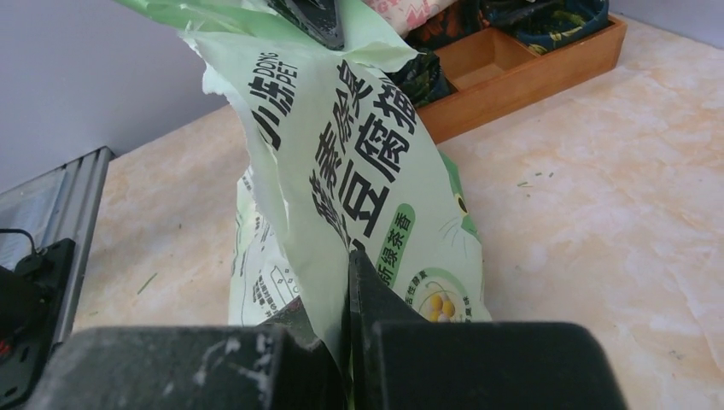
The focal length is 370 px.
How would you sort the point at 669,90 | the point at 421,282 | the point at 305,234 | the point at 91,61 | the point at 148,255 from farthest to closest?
the point at 91,61 → the point at 148,255 → the point at 669,90 → the point at 421,282 → the point at 305,234

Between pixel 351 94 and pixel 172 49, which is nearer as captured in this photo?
pixel 351 94

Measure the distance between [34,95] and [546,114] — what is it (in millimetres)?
685

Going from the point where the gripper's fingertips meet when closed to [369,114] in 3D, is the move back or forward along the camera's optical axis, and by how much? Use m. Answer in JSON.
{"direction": "forward", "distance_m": 0.028}

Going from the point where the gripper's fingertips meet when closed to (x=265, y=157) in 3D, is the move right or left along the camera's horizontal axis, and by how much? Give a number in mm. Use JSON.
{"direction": "left", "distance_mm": 21}

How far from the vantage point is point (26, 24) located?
47.6 centimetres

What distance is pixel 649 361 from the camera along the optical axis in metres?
0.218

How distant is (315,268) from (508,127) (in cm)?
33.7

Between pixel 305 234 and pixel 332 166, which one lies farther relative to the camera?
pixel 332 166

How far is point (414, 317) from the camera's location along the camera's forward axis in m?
0.084

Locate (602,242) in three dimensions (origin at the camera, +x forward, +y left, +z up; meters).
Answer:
(0.273, -0.179, -0.026)

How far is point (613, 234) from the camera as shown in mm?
274

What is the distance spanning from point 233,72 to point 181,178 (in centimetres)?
42.4

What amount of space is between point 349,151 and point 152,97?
564 mm

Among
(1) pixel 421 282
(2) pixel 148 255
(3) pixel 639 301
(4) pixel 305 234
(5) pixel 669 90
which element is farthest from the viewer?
(2) pixel 148 255

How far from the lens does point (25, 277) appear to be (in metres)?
0.412

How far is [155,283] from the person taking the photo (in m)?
0.376

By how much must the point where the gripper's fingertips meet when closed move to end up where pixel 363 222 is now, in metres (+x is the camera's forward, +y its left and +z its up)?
(0.002, -0.004, 0.014)

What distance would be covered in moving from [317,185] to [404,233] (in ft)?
0.206

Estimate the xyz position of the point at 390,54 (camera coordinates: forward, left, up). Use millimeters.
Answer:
(247, -19, 103)

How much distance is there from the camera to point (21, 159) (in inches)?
22.72

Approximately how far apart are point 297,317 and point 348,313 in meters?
0.021

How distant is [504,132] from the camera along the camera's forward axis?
0.374 meters

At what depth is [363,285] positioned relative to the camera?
0.344 feet

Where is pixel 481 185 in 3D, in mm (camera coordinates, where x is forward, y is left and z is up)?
(338, -110, 20)

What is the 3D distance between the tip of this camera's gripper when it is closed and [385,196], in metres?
0.033

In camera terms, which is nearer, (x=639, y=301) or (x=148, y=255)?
(x=639, y=301)
